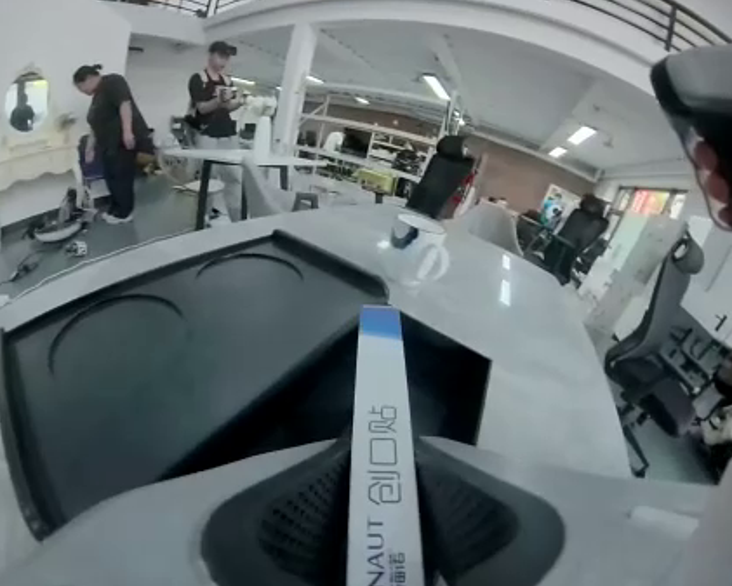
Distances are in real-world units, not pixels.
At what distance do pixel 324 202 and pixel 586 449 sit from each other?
13.430 ft

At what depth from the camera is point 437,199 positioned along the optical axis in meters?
1.639

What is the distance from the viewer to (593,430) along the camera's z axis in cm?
23.2

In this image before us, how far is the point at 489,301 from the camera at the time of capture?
0.455m

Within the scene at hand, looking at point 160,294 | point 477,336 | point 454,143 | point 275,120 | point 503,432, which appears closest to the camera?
point 160,294

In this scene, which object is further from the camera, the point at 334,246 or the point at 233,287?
the point at 334,246

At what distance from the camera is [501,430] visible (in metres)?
0.218

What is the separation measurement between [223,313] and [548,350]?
0.445 metres

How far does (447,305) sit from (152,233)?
257.6 centimetres

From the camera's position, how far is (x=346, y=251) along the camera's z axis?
48.4 cm

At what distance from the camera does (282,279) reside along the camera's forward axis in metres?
0.222

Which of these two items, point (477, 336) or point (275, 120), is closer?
point (477, 336)

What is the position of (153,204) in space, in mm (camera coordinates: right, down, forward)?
(-2449, -1052, 2511)

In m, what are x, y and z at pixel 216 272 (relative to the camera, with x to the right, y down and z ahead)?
(-0.128, -0.019, 0.209)

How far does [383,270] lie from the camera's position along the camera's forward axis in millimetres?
449

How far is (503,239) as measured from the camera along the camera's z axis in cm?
145.3

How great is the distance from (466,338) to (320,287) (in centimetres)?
22.1
